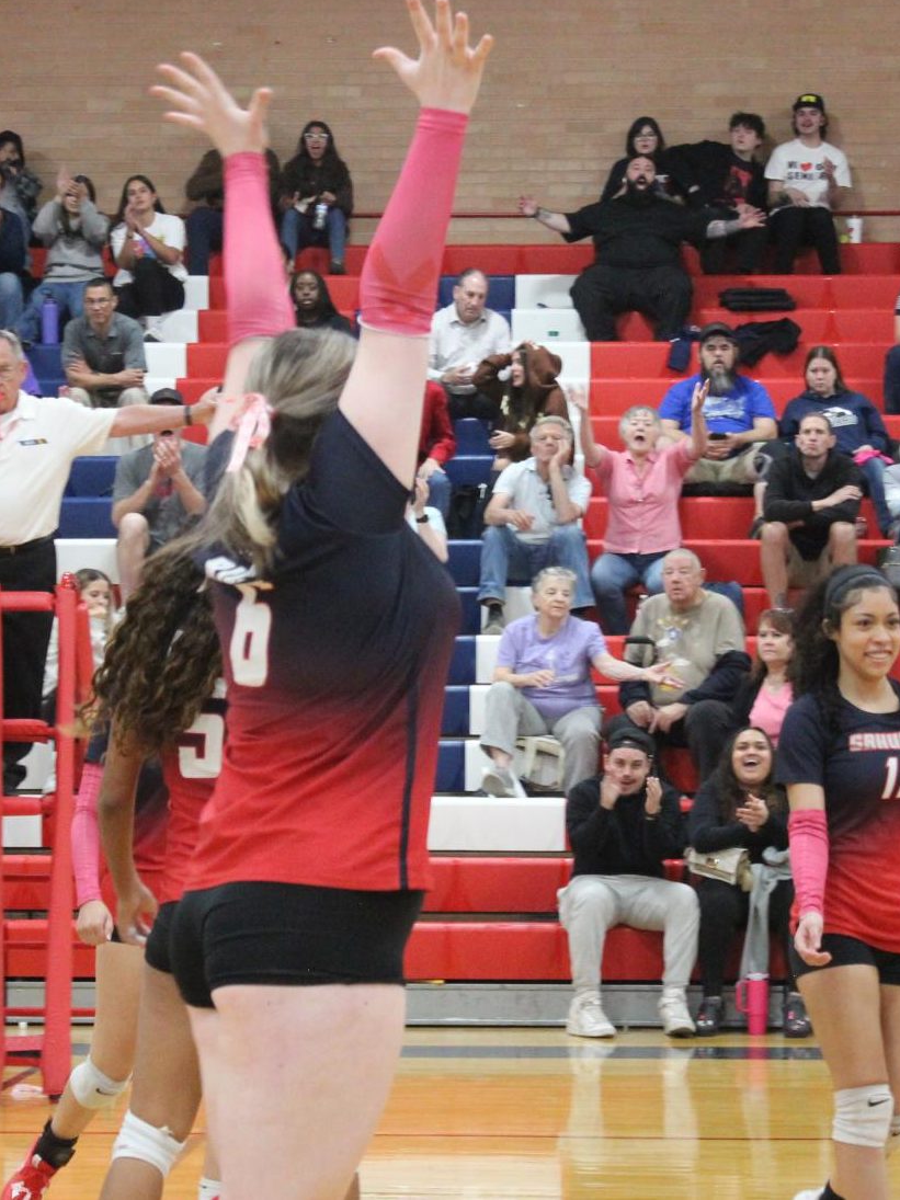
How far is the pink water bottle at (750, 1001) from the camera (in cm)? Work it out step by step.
Edges: (752, 975), (752, 1035)
Physical size: about 29.6 cm
Size in the image = 1035 - 975 = 60 px
Focal length: about 1990 px
Depth = focal length * physical size / size in the image = 1990 * 29.6 / 60 = 981.7 cm
